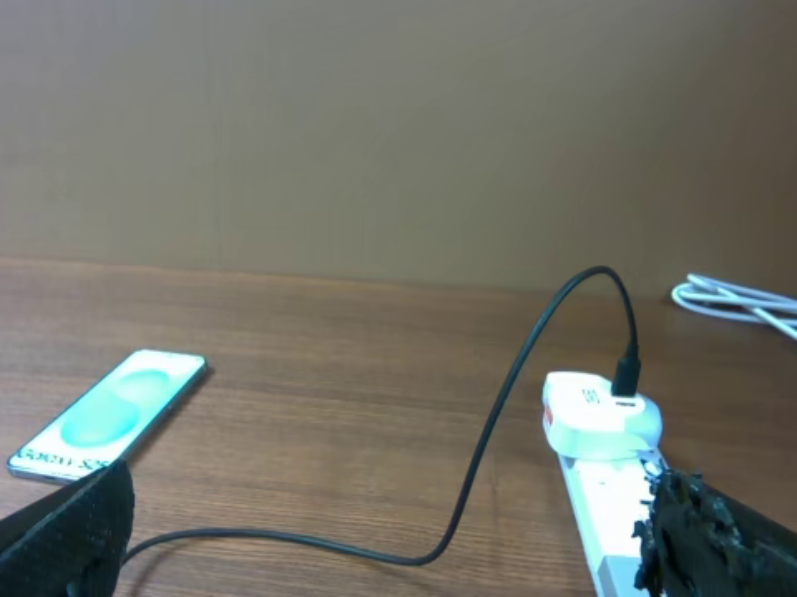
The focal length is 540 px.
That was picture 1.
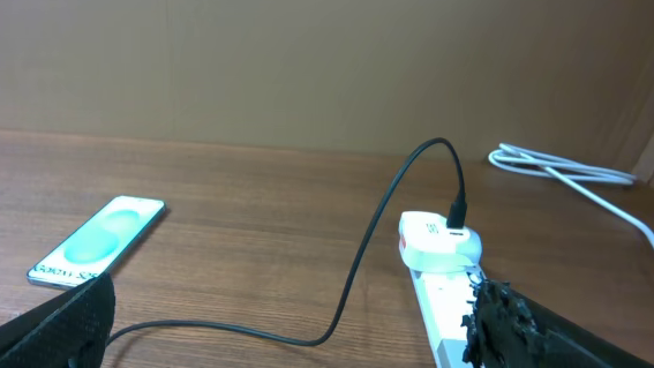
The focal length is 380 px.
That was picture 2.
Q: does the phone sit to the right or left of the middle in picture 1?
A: left
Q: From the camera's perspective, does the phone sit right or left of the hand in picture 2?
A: left
